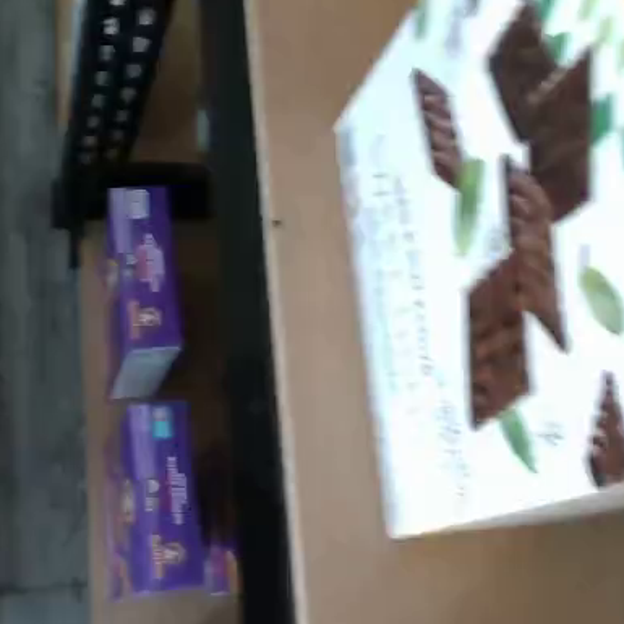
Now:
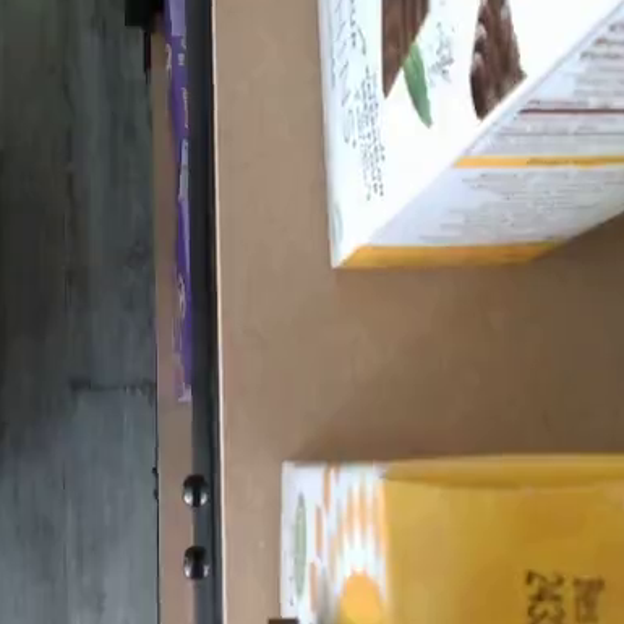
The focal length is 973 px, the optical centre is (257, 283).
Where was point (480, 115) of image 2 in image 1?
[598, 487]
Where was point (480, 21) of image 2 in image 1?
[598, 425]
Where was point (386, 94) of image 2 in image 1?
[474, 430]
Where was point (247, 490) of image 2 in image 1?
out of view
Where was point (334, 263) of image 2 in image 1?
[393, 532]
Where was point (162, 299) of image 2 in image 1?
[94, 498]
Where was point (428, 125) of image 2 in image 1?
[532, 472]
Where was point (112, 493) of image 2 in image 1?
out of view
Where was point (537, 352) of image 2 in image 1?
[560, 604]
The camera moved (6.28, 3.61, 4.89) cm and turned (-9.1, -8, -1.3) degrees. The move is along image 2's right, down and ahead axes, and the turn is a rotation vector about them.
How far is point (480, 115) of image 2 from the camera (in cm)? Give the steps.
Same point in image 1: (598, 487)
Lens distortion: small
With the camera's turn undone = (598, 487) rotated by (9.1, 8, 1.3) degrees = (747, 346)
Shift in x = 747 - 480 = 267 px
Pixels from centre = 747 - 257 = 490 px
Depth = (focal length × move right - pixels from centre × move ahead) / shift = (973 × 6.28 - 490 × 4.89) / 267 = (6110.44 - 2396.1) / 267 = 3714.34 / 267 = 13.9 cm
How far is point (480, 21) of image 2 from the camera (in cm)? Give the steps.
Same point in image 1: (598, 425)
Lens distortion: small
With the camera's turn undone = (598, 425) rotated by (9.1, 8, 1.3) degrees = (753, 283)
Shift in x = 753 - 480 = 273 px
Pixels from centre = 753 - 257 = 496 px
Depth = (focal length × move right - pixels from centre × move ahead) / shift = (973 × 6.28 - 496 × 4.89) / 273 = (6110.44 - 2425.44) / 273 = 3685 / 273 = 13.5 cm
